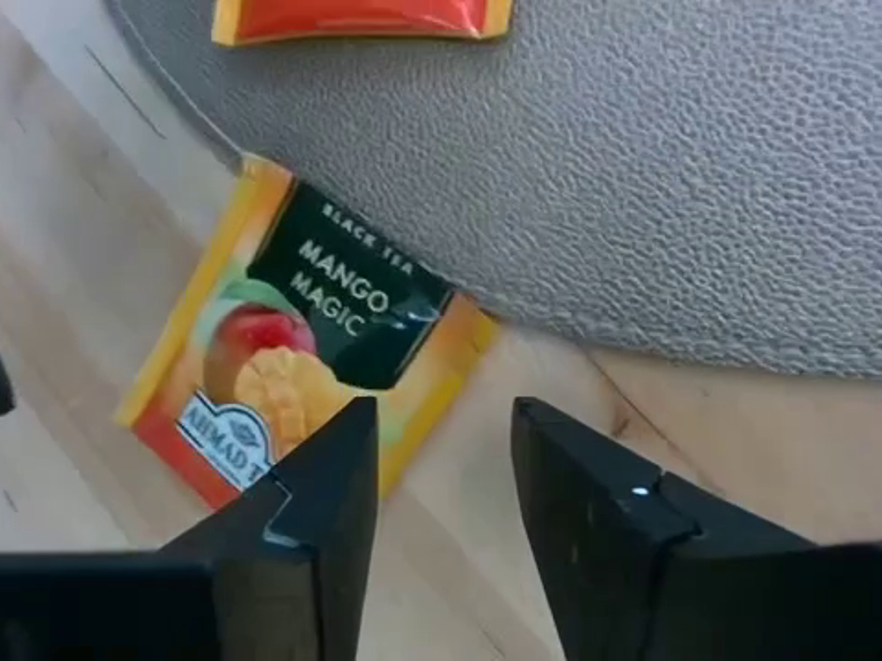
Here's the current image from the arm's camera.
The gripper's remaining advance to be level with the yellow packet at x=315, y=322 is 2.2cm.
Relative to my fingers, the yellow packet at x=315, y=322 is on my left.
